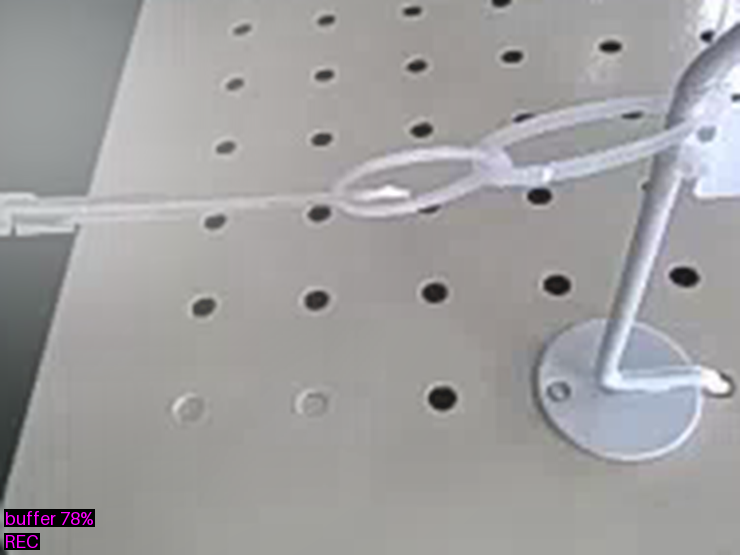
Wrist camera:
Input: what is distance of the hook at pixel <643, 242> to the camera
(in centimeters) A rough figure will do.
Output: roughly 15 centimetres
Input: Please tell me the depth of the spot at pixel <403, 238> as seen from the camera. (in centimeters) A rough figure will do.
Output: roughly 22 centimetres
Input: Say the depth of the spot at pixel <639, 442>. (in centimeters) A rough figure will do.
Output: roughly 18 centimetres
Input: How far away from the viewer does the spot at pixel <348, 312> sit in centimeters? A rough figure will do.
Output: roughly 21 centimetres
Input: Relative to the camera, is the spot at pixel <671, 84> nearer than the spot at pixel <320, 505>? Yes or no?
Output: no
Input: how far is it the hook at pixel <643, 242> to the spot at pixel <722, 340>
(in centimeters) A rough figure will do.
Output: roughly 6 centimetres
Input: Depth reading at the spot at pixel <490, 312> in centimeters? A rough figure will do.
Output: roughly 21 centimetres
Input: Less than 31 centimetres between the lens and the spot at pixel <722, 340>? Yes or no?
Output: yes
